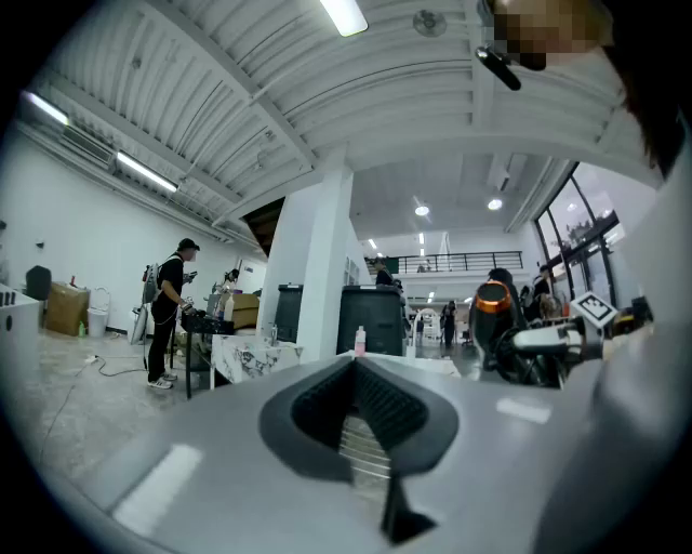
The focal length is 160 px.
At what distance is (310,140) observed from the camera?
155.2cm

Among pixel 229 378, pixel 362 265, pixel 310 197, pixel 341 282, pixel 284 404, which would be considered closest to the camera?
pixel 284 404

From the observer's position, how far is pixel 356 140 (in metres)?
1.550

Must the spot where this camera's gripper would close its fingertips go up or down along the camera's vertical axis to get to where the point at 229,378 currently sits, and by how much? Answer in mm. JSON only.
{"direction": "down", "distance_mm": 567}

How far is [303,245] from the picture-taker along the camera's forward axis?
2.143 m

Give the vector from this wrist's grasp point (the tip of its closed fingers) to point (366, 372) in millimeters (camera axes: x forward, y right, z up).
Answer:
(-15, 3, -8)

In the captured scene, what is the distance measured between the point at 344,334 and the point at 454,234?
272.12 inches

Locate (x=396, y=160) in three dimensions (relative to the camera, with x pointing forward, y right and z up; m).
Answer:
(1.539, 0.519, 1.276)

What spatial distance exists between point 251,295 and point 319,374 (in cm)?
232.0

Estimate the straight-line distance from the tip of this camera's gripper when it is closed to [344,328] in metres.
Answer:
1.312

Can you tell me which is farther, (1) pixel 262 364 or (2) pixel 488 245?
(2) pixel 488 245

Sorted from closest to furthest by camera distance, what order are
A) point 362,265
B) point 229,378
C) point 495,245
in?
point 229,378
point 362,265
point 495,245

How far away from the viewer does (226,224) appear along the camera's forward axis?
3.102 metres

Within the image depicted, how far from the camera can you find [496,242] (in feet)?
17.014

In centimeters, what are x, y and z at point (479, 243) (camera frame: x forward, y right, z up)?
(551.0, 528.2, 130.7)

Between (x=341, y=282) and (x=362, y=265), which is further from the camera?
(x=362, y=265)

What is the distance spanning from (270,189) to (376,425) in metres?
2.655

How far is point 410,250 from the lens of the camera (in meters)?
6.576

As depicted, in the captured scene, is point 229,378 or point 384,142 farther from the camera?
point 384,142

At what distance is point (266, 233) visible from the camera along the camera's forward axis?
2985 mm

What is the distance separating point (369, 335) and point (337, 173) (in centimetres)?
156.9

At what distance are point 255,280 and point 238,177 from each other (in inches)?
116.87

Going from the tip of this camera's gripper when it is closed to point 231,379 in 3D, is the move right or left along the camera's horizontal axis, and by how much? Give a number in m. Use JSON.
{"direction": "left", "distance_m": 0.705}

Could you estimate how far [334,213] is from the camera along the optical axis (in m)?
1.346

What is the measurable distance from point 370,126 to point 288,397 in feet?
6.920

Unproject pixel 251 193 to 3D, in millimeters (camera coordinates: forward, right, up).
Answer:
(2316, -1635, 1393)

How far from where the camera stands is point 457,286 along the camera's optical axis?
223.25 inches
